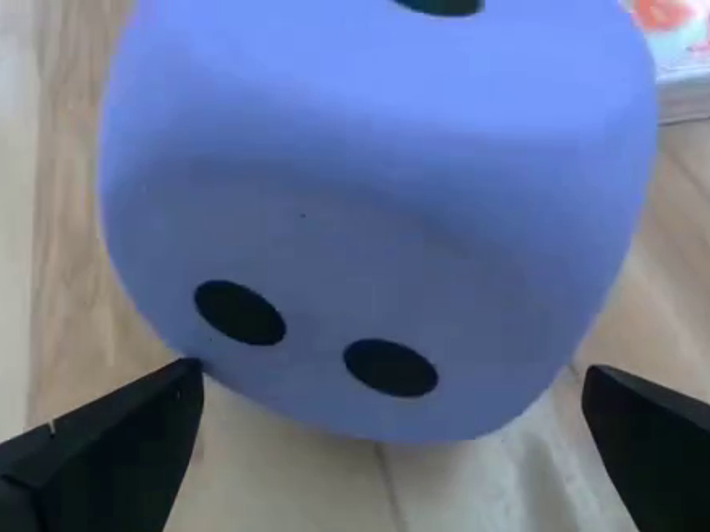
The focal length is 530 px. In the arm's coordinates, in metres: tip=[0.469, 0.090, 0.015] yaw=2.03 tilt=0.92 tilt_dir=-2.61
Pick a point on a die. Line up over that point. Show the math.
Die: at (379, 211)
Going straight down, the gripper lands at: (397, 382)
Gap right in the picture ≈ -0.001 m
Gap up in the picture ≈ 0.000 m
Picture right, in the arm's axes = (cos(yaw), sin(yaw)) = (cos(2.03), sin(2.03)) = (-0.443, 0.896)
Picture up, in the arm's axes = (-sin(yaw), cos(yaw)) = (-0.896, -0.443)
Move = gap right × picture right + gap up × picture up = -0.001 × (-0.443, 0.896) + 0.000 × (-0.896, -0.443) = (0.000, -0.001) m
New position = tip + move = (0.469, 0.090) + (0.000, -0.001) = (0.469, 0.089) m
Length of the move = √(0.000² + (-0.001)²) = 0.001 m
Lined up already (within 0.02 m)? 0.001 < 0.02, so yes
